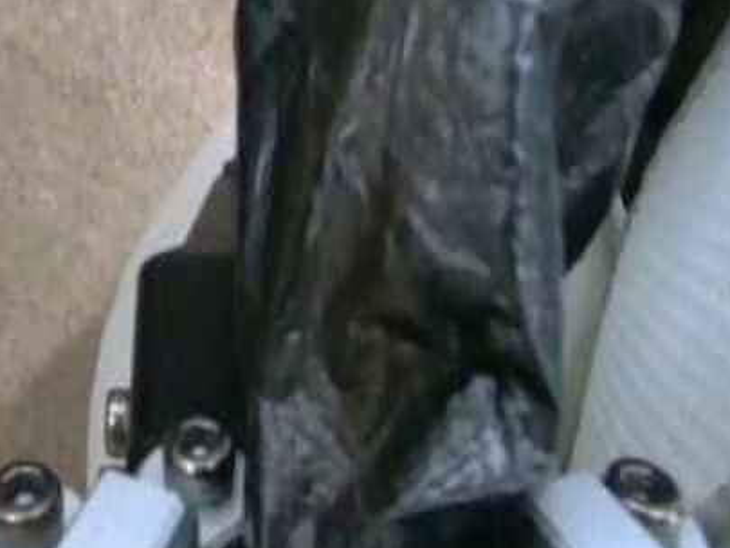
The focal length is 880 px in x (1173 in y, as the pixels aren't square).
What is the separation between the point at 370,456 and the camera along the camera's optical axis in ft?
0.279

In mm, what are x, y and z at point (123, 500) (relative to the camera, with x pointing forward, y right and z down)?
(86, -24, 17)

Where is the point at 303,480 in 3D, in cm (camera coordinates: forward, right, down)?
(8.7, -0.6, 1.5)

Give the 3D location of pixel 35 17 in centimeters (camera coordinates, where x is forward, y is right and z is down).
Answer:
(43.1, -17.0, -10.0)

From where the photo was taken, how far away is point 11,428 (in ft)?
1.235

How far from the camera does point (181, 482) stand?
3.82 inches

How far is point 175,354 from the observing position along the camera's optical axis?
112mm

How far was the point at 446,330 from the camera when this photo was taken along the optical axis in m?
0.087

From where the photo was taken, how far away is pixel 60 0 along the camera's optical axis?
0.441 m

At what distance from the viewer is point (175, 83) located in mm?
464

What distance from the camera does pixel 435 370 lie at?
0.284ft

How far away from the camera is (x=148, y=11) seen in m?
0.467
